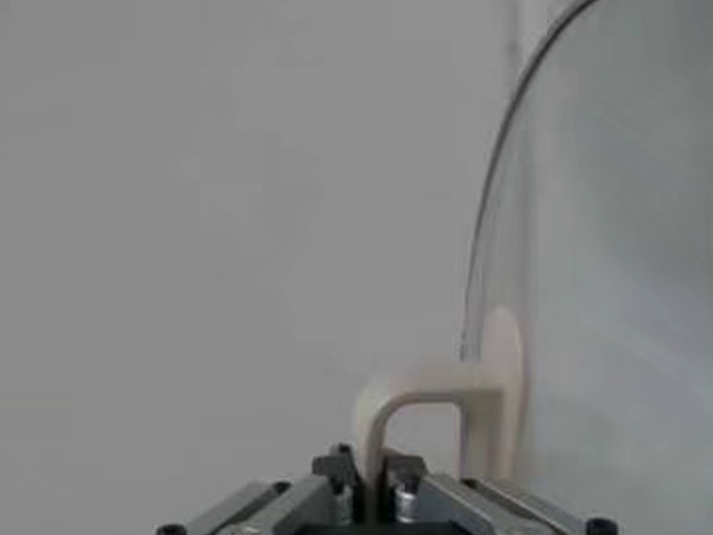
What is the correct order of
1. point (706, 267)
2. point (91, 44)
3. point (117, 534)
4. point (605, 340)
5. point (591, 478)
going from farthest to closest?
point (117, 534) → point (91, 44) → point (591, 478) → point (605, 340) → point (706, 267)

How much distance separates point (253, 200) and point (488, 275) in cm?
18.8

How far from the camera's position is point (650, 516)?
0.345 metres

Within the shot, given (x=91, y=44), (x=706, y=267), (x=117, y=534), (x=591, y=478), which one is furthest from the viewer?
(x=117, y=534)

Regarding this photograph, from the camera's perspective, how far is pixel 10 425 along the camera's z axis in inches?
18.53

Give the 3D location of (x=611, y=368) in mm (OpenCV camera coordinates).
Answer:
(147, 59, 381)

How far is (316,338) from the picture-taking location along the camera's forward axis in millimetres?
498

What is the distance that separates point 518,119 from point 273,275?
21.4 cm

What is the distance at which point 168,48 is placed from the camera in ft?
1.495

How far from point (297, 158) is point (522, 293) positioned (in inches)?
7.81

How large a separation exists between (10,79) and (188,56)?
122 mm

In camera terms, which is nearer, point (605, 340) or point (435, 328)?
point (605, 340)

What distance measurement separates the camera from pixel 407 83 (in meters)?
0.484

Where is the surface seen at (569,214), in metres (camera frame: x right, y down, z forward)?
(0.134, -0.033, 0.421)

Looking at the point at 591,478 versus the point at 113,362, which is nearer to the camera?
the point at 591,478

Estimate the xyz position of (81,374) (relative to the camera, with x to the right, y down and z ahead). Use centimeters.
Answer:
(-20.6, 8.0, 47.4)

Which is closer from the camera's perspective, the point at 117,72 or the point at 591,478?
the point at 591,478

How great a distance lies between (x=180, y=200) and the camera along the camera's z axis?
1.541ft

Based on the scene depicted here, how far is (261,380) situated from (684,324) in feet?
0.983

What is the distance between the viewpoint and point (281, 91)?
471mm

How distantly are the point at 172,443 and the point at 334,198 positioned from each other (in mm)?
225

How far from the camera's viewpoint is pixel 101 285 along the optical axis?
469 mm

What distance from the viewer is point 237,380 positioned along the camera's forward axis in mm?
493
